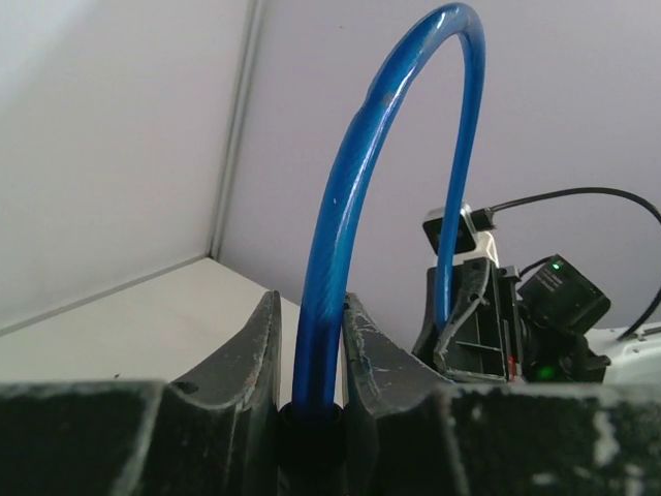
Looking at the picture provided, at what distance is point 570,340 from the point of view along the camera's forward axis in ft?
1.394

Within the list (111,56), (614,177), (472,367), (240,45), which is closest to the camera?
(472,367)

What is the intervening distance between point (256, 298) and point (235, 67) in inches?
19.22

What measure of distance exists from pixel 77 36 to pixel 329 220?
676mm

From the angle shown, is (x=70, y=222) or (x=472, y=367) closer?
(x=472, y=367)

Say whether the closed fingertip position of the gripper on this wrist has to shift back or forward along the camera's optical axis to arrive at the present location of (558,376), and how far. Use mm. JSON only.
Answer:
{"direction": "forward", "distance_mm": 283}

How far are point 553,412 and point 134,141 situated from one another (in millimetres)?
843

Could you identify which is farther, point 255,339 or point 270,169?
point 270,169

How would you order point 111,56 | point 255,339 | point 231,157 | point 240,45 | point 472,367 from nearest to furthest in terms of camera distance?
point 255,339 < point 472,367 < point 111,56 < point 240,45 < point 231,157

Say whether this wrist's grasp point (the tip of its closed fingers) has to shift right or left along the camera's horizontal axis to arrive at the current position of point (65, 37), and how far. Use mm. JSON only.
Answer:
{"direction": "left", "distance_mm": 359}

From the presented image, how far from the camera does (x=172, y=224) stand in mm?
946

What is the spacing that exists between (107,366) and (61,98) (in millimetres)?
399

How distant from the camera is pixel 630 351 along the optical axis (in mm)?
457

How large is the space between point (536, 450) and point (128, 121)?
2.710ft

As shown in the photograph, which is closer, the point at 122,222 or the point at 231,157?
the point at 122,222

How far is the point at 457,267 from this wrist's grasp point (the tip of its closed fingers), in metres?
0.269

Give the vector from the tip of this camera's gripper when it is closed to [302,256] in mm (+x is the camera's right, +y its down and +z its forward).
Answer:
(-59, 2, 854)

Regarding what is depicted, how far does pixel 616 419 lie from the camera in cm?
3.4

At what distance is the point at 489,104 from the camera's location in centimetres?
76.5

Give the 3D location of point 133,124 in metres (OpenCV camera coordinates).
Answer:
(-0.340, -0.213, 0.754)

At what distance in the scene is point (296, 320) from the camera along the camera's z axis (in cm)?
91.8

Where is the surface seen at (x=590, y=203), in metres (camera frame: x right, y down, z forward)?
(0.423, -0.073, 0.731)

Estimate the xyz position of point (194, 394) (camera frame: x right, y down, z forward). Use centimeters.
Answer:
(-2.1, 2.3, 6.9)

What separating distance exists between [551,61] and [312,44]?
17.08 inches

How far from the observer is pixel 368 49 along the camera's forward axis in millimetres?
830

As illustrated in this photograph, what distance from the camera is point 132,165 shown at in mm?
786

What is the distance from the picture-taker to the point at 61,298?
2.494ft
